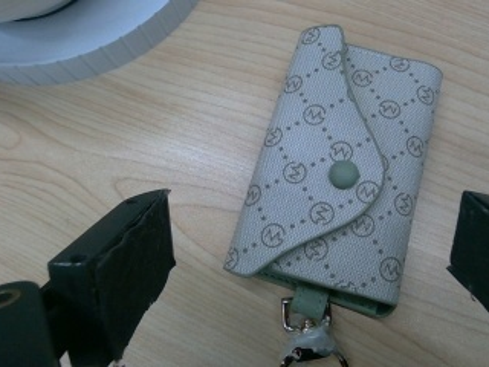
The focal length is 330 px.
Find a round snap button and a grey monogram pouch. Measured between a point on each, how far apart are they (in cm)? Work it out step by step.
Round snap button: pixel (344, 172), depth ~ 11.8 cm
Grey monogram pouch: pixel (324, 227), depth ~ 11.4 cm
Difference across the image ~ 2.0 cm
Depth difference = 11.8 - 11.4 = 0.4 cm
Total distance = sqrt(difference across the image**2 + depth difference**2) = sqrt(2.0**2 + 0.4**2) = 2.0 cm
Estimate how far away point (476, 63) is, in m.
0.158
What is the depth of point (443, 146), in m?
0.148
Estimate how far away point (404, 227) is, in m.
0.122
